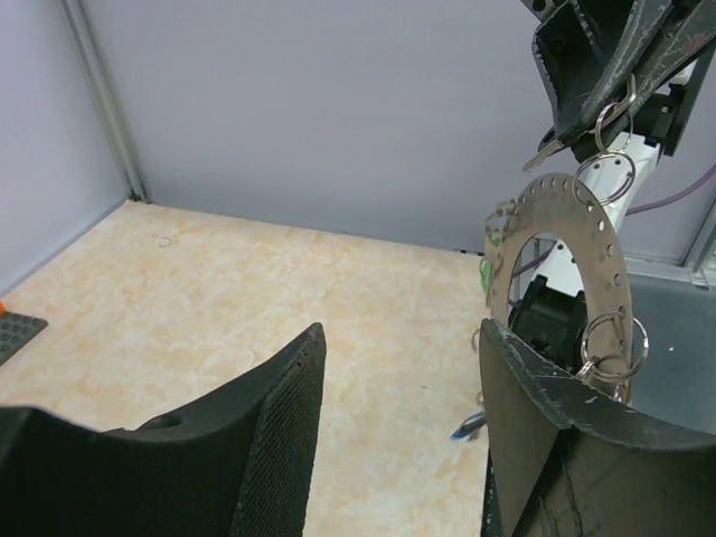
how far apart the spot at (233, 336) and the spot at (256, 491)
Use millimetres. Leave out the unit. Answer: 600
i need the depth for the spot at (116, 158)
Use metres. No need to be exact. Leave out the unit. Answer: 0.94
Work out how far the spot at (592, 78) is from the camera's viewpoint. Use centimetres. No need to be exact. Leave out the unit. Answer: 18
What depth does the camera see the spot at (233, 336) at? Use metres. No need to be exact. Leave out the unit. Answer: 0.66
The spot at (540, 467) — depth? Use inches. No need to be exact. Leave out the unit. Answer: 3
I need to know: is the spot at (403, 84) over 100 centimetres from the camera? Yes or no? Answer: No
